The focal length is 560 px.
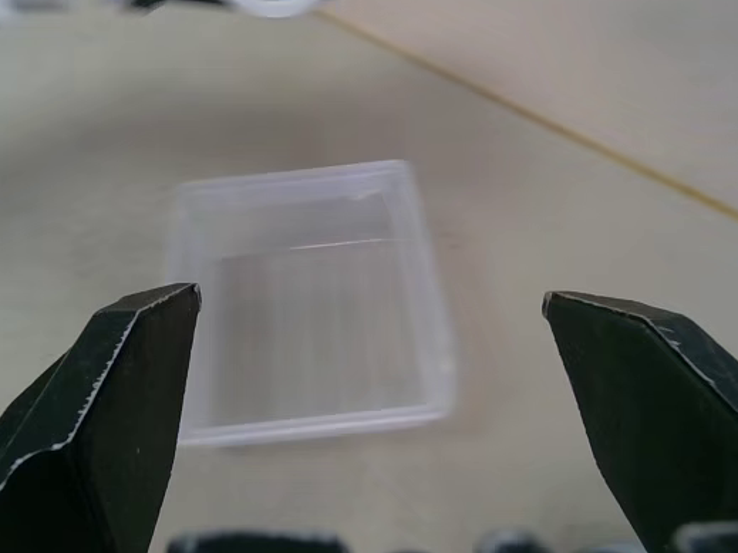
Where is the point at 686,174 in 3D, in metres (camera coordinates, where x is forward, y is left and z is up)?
(0.291, -0.159, 0.052)

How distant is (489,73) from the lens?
0.339 metres

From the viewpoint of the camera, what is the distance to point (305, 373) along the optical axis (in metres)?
0.237

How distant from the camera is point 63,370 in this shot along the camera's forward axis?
6.4cm

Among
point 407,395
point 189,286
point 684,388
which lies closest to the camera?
point 684,388

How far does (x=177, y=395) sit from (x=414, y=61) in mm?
305

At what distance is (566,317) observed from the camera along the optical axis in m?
0.099

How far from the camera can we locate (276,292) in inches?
10.15

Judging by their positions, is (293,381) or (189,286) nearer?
(189,286)

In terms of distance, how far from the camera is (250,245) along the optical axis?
0.270 m

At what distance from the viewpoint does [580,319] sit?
9.4cm

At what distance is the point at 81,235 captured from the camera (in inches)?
10.74

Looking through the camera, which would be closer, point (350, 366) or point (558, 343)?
point (558, 343)

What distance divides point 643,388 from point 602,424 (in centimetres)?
1.3

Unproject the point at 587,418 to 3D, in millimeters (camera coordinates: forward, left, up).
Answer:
(93, -35, -23)

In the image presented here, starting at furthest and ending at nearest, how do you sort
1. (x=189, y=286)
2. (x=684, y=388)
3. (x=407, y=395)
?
(x=407, y=395), (x=189, y=286), (x=684, y=388)

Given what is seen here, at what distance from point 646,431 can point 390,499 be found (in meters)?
0.140

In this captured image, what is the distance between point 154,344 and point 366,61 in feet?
1.007

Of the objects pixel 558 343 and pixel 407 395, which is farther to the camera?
pixel 407 395

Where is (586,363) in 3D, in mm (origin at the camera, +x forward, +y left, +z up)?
(93, -35, -14)

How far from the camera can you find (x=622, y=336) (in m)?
0.082

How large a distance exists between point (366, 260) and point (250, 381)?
77 mm

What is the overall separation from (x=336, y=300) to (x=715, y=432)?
0.196 metres
